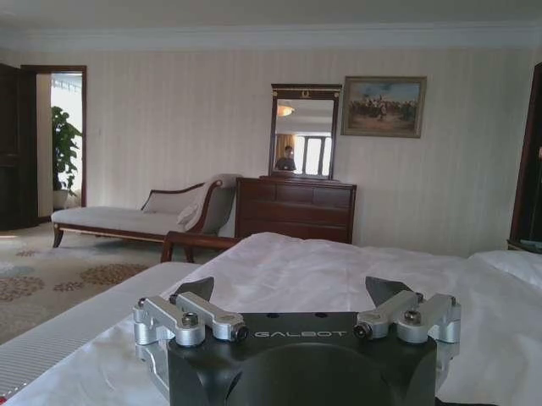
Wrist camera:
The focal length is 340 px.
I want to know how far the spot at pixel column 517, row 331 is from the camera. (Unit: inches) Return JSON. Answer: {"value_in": 30.5}
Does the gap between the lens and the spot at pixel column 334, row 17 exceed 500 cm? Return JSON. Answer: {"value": false}
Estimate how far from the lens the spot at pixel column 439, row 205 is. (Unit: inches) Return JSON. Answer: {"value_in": 132.6}
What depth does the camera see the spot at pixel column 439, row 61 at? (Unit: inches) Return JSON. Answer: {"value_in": 127.8}
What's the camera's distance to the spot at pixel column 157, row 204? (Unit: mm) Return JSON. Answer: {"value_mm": 3828}
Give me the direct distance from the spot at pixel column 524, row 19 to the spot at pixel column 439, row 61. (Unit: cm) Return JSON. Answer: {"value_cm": 74.7}
